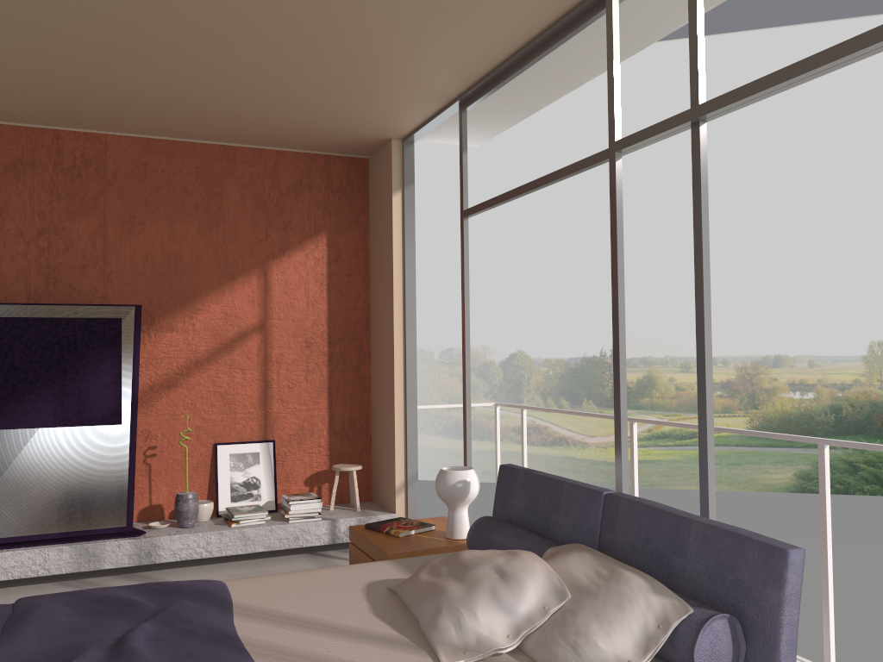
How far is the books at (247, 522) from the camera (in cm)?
560.6
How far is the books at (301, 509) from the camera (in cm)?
574.5
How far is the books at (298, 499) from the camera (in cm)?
575.2
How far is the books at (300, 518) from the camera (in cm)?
574.2
